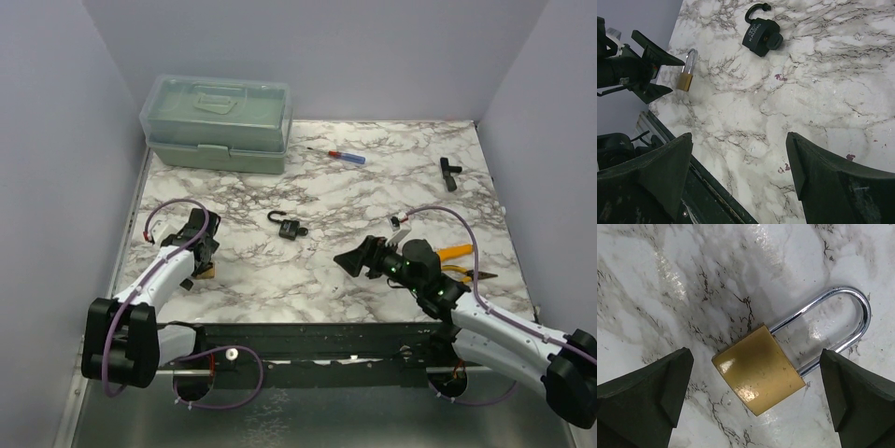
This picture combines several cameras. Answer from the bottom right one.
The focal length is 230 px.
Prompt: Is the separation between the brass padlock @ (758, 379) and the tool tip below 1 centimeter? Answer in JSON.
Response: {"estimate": false}

